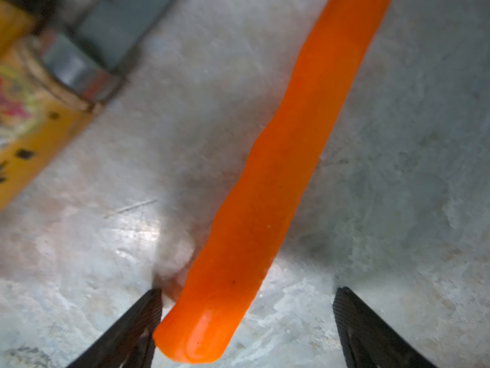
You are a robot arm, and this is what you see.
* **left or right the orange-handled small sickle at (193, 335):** left
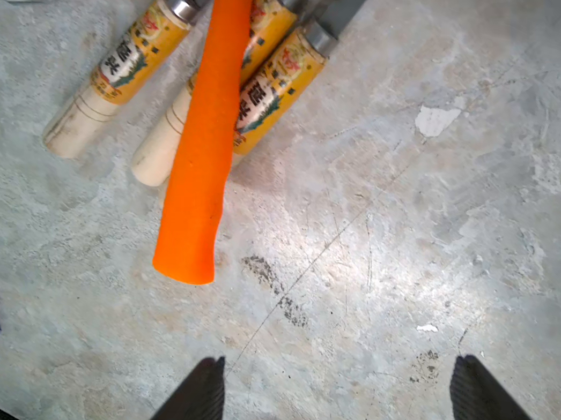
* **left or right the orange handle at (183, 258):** left
